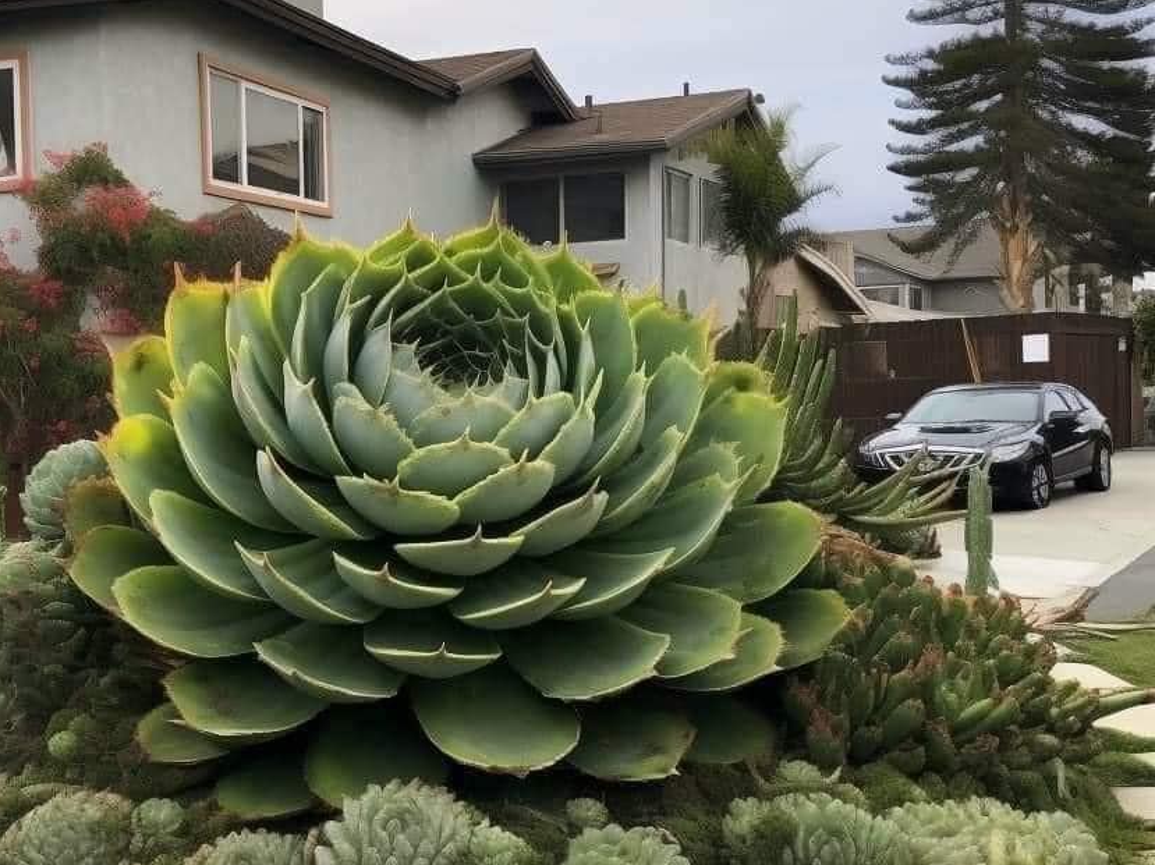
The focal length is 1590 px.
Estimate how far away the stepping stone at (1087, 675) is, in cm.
728.1
